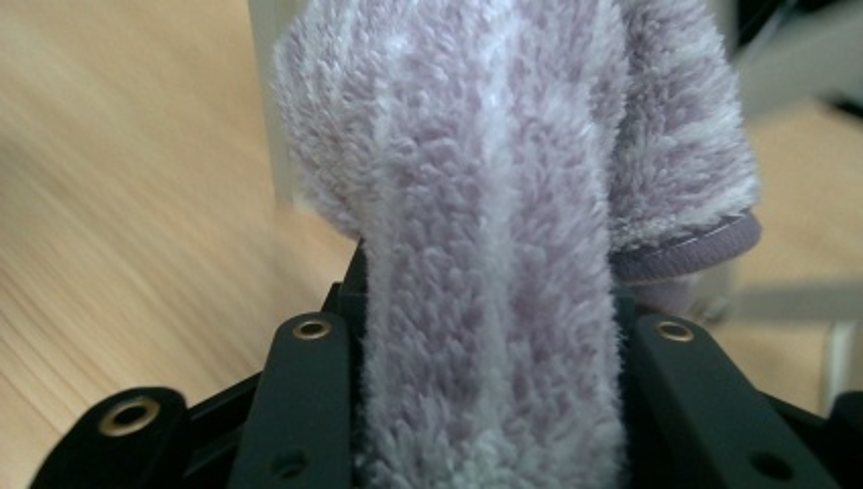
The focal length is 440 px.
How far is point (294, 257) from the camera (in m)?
0.164
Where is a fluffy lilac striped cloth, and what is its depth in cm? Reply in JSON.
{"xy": [489, 253], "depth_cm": 6.3}
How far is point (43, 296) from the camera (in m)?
0.140
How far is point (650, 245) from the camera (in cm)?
8.7
